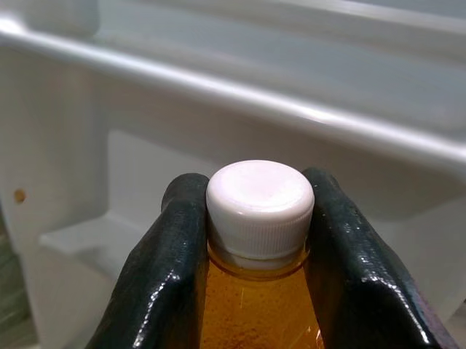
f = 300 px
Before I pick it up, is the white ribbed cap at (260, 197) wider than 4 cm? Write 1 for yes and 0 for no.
0
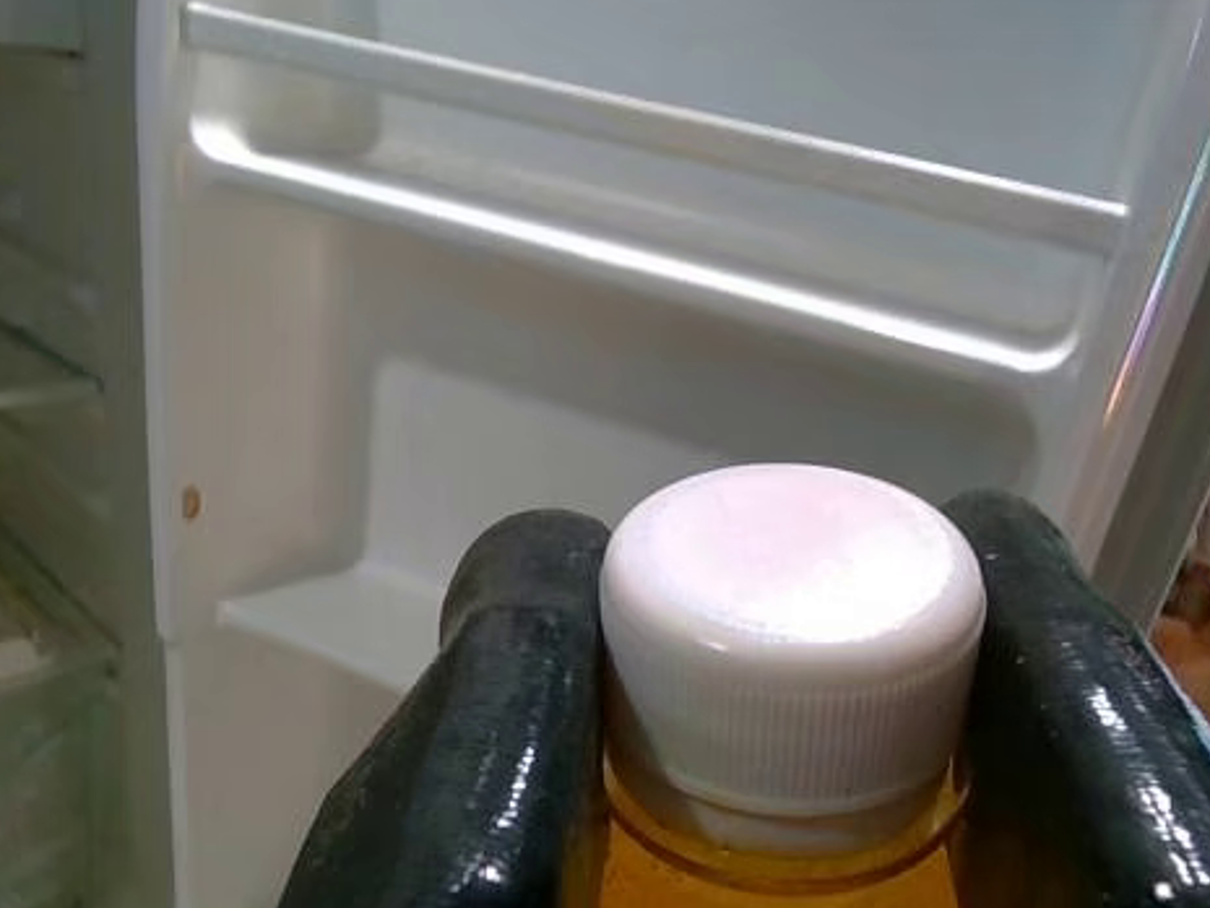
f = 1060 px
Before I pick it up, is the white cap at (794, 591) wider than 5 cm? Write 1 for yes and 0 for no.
0
